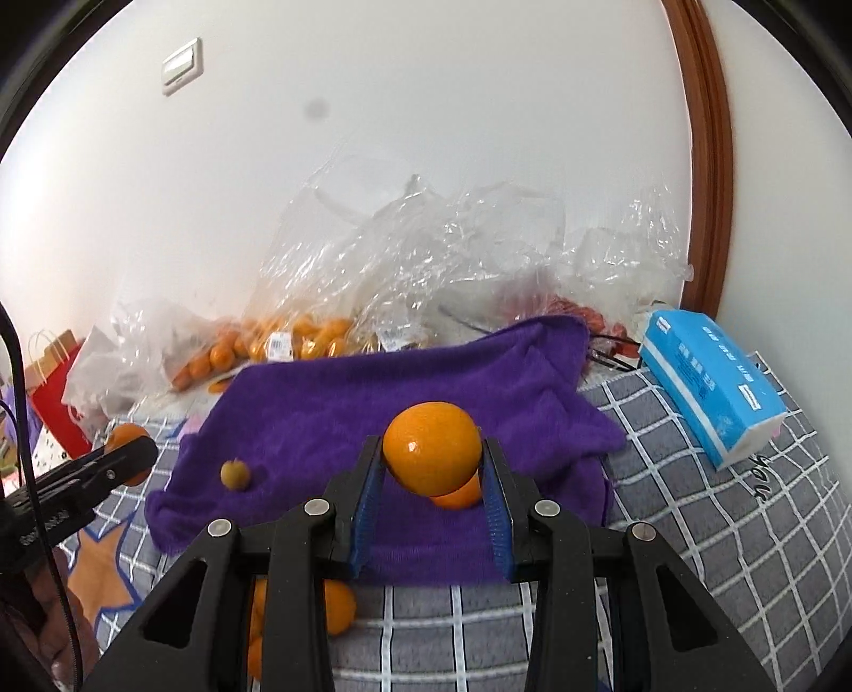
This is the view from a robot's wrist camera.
Input: Need depth of the blue tissue pack from the camera.
1) 63.9 centimetres
2) 34.7 centimetres
3) 18.8 centimetres
4) 10.2 centimetres
Output: 3
Input: Can I get the width of the small orange at x=430, y=445?
Output: 3.3 centimetres
Input: Is the purple towel at x=297, y=421 or is the small orange at x=430, y=445 the farther one from the camera?
1) the small orange
2) the purple towel
Output: 2
